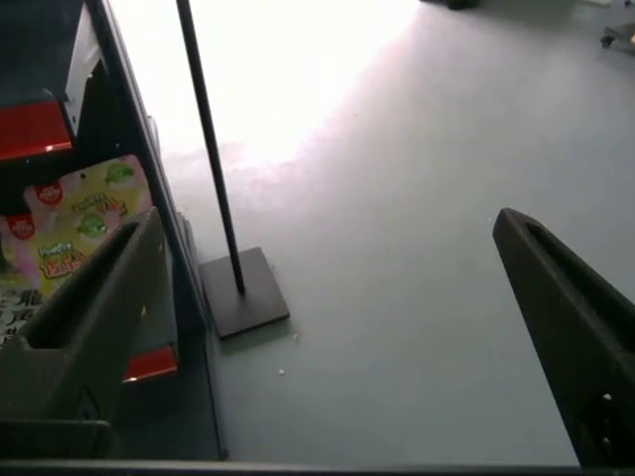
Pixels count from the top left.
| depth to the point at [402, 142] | 2.00m |
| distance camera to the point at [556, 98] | 2.30m |
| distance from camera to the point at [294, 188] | 1.75m |
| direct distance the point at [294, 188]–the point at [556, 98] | 1.53m |
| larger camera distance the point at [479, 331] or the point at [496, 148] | The point at [496, 148] |
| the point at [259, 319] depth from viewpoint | 1.30m |
